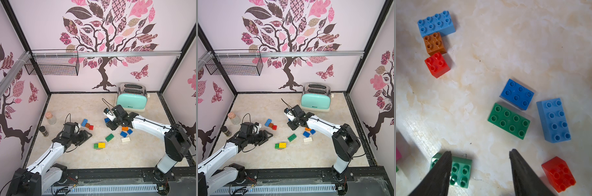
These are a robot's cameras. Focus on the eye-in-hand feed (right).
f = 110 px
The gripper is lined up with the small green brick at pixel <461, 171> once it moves one inch left and three inches down.
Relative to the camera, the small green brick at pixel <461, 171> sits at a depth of seven inches.
